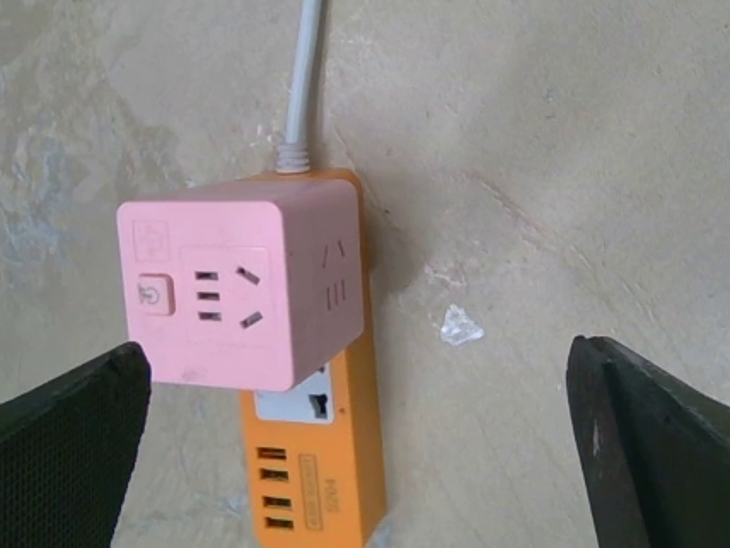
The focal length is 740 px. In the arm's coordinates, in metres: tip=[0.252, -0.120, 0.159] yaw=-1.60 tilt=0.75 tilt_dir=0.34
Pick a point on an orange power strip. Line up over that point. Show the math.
Orange power strip: pixel (314, 460)
Going straight down, the gripper lands at: (505, 235)
Gap right in the picture ≈ -0.068 m
Gap up in the picture ≈ -0.090 m
Picture right, in the arm's axes = (cos(yaw), sin(yaw)) = (cos(-1.60), sin(-1.60)) = (-0.029, -1.000)
Picture up, in the arm's axes = (-sin(yaw), cos(yaw)) = (1.000, -0.029)
Move = gap right × picture right + gap up × picture up = -0.068 × (-0.029, -1.000) + (-0.090) × (1.000, -0.029) = (-0.088, 0.071) m
Goal = tip + move = (0.252, -0.120) + (-0.088, 0.071) = (0.164, -0.049) m
Length of the move = √((-0.088)² + 0.071²) = 0.113 m
Lined up before moving (within 0.02 m)? 0.113 ≥ 0.02, so no
